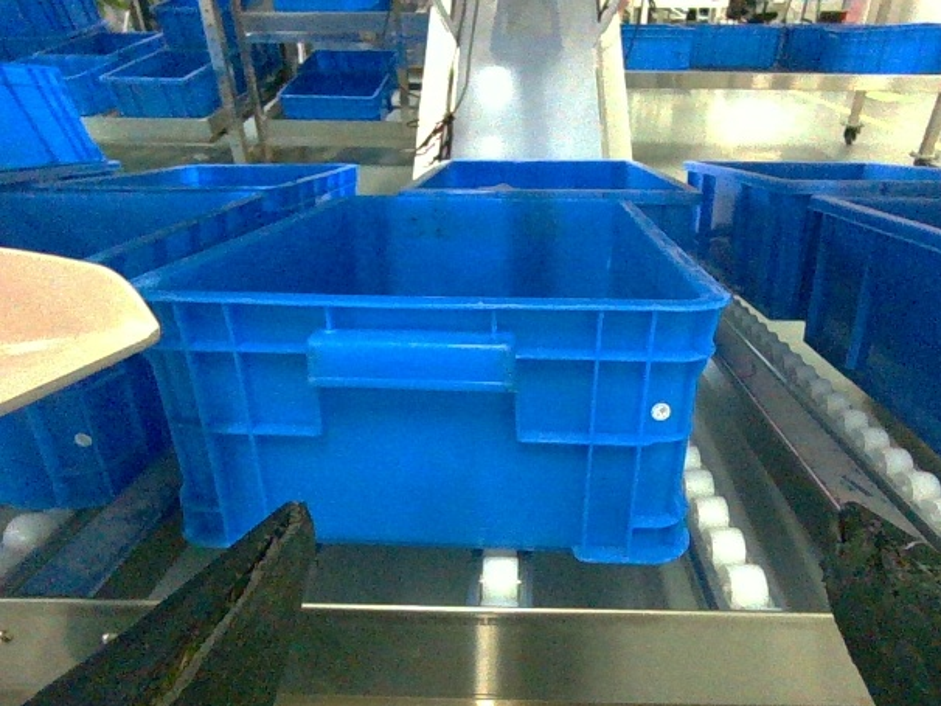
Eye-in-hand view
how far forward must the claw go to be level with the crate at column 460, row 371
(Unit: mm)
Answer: 194
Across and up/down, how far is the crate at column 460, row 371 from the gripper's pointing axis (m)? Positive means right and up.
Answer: -0.035, -0.078
